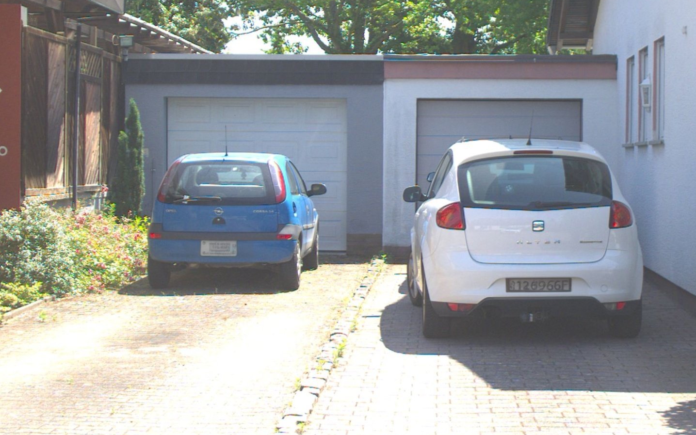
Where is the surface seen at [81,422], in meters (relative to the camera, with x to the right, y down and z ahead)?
(-1.54, 1.18, 9.61)

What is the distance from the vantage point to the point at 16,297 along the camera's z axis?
51.4 feet

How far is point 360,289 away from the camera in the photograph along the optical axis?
1797 cm

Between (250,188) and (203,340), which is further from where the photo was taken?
(250,188)

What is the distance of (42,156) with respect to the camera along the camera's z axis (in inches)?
693

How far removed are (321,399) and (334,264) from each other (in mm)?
11141

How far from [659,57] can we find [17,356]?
31.0 feet

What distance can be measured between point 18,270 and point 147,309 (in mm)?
1393

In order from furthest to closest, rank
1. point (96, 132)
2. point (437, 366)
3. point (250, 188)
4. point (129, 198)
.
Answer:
point (129, 198) → point (96, 132) → point (250, 188) → point (437, 366)

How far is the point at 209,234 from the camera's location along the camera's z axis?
17392 mm

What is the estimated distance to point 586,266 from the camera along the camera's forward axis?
12.6 meters

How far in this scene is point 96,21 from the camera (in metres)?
19.6

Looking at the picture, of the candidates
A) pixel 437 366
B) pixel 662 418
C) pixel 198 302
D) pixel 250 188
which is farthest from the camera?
pixel 250 188

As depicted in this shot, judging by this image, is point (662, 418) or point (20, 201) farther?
point (20, 201)

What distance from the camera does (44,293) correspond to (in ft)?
52.2

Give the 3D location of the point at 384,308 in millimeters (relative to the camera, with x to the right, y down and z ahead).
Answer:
(350, 862, 15907)

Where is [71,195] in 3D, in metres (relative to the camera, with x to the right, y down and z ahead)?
(-3.13, -0.25, 18.82)

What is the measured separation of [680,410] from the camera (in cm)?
1019

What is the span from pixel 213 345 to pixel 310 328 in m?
1.53

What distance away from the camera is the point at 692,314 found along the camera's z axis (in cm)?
1526

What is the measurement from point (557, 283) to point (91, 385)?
3.71 meters

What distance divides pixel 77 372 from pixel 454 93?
37.4 ft

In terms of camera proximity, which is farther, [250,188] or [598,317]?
[250,188]
